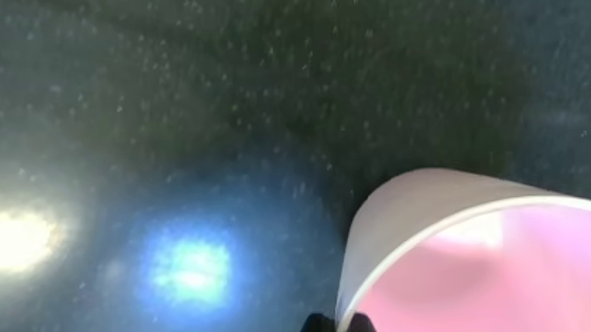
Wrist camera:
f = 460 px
Q: I need to know which of the point at (156,239) and the pink cup seen at (536,329) is farther from the camera.
1. the pink cup seen at (536,329)
2. the point at (156,239)
A: 2. the point at (156,239)
Q: Give the depth of the point at (294,178) relative to the camera.
1. 107 mm
2. 75 mm
3. 153 mm
A: 3. 153 mm
Q: What's the distance between the point at (220,223) and the pink cup seen at (536,329)?
1. 98 mm
2. 57 mm
3. 33 mm
A: 1. 98 mm
Q: What's the front-to-back distance from the point at (561,233) to the point at (293,53), relative to the camera?
1. 35 mm
2. 12 mm
3. 21 mm
A: 1. 35 mm
Q: Looking at this photo, what's the depth of the point at (274,217)?
1. 279 mm
2. 907 mm
3. 155 mm
4. 503 mm
A: 3. 155 mm
Q: Depth estimate for the point at (220,223), please.
1. 152 mm
2. 431 mm
3. 255 mm
A: 1. 152 mm
